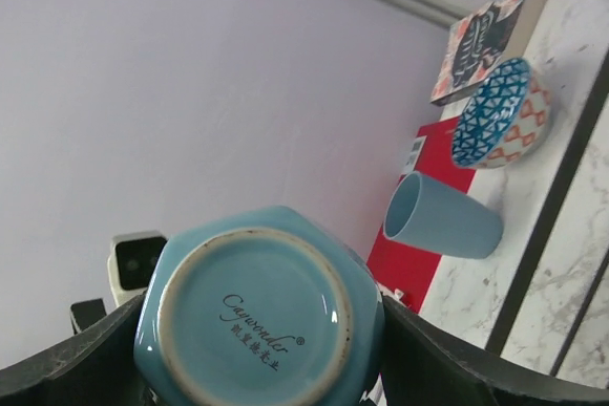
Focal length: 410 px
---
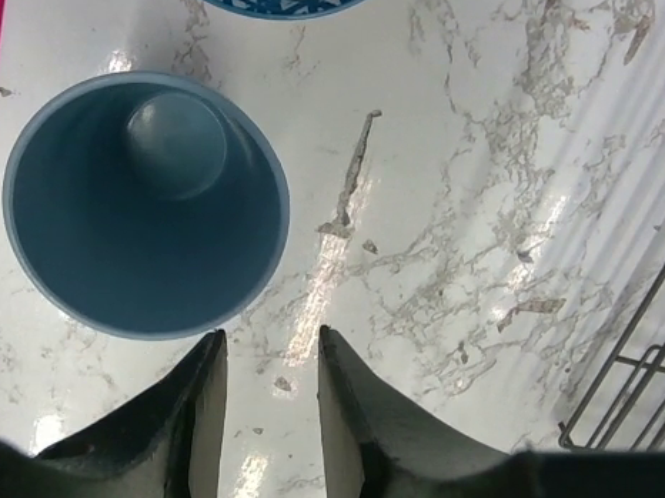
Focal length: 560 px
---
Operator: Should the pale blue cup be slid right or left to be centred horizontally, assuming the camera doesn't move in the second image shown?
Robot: Right.
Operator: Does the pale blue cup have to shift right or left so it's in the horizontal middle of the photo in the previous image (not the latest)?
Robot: Left.
